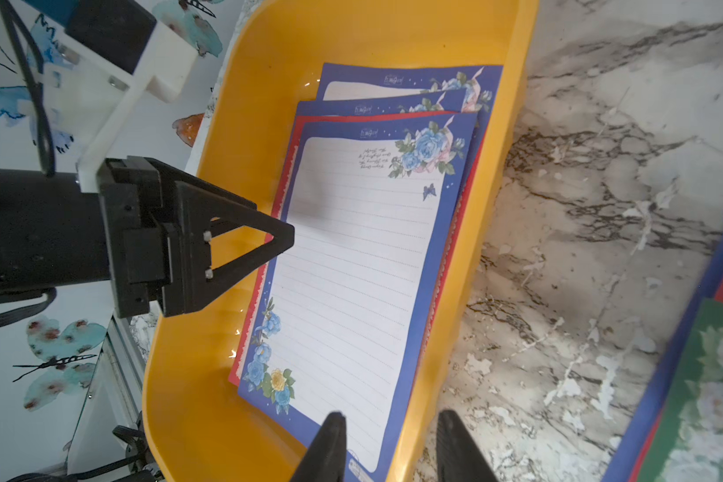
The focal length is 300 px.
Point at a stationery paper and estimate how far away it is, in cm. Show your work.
Position in the image: (332, 337)
Endpoints: (306, 444), (385, 116)
Span in pixels = √((385 − 306)² + (444 − 116)²) = 337 px
Real span ≈ 24.6 cm
Depth = focal length × real span / span in pixels = 300 × 24.6 / 337 = 21.9 cm
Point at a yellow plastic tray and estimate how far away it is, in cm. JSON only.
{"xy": [227, 457], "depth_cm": 23.8}
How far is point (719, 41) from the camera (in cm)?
14.4
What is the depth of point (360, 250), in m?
0.227
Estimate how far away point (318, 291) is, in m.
0.246
